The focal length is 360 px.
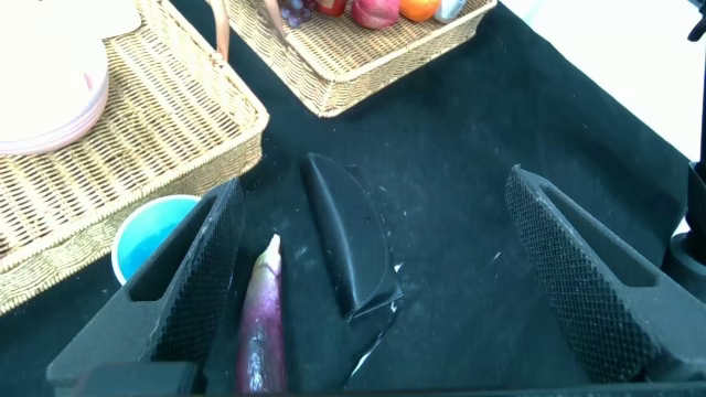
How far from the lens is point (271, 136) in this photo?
0.428 metres

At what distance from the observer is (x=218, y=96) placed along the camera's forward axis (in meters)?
0.403

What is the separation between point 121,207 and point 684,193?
81.4cm

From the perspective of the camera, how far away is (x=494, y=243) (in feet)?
1.453

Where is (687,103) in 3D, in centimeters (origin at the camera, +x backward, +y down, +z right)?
(-63.1, -16.8, 61.1)

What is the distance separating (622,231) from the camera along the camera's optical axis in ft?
1.690

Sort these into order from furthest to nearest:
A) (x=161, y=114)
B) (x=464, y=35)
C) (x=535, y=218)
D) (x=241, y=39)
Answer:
(x=464, y=35), (x=241, y=39), (x=161, y=114), (x=535, y=218)

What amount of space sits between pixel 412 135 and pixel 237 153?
9.70 inches

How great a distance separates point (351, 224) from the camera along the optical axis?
362mm

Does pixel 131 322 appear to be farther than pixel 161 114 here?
No

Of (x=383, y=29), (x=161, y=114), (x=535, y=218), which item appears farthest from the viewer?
(x=383, y=29)

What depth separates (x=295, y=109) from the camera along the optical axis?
45.5 cm

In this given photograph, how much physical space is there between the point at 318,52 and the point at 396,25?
164mm

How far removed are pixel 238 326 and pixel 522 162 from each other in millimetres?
445

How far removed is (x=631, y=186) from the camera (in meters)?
0.566

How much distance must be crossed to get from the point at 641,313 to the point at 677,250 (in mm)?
597

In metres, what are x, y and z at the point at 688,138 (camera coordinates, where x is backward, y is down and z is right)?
(-0.653, -0.109, 0.635)

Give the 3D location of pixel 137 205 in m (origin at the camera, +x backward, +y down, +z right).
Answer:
(-0.290, 0.007, -0.170)

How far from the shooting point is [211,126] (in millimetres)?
401

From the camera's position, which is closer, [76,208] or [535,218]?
[535,218]

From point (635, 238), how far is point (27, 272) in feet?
2.318

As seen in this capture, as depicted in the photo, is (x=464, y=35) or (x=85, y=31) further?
(x=464, y=35)

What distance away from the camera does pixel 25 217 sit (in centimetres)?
30.6
